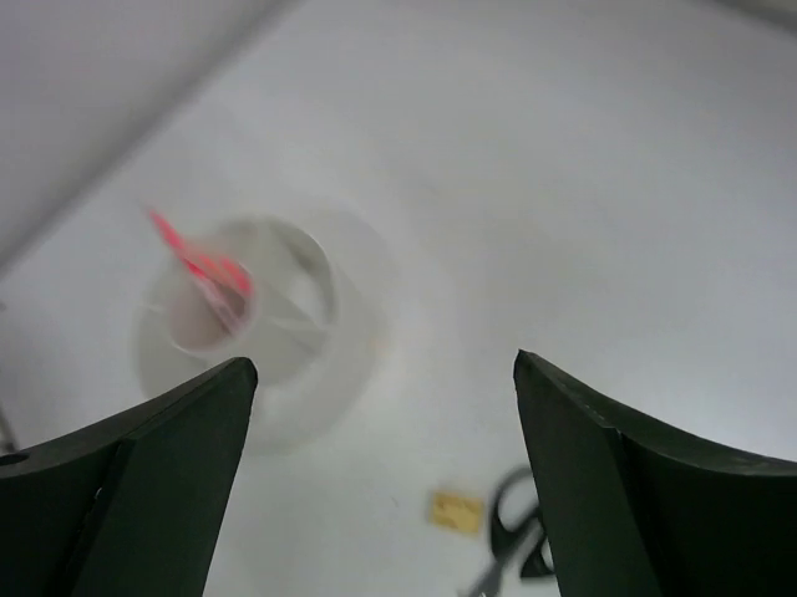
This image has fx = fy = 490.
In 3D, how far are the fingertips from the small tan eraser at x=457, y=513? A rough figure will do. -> 8 in.
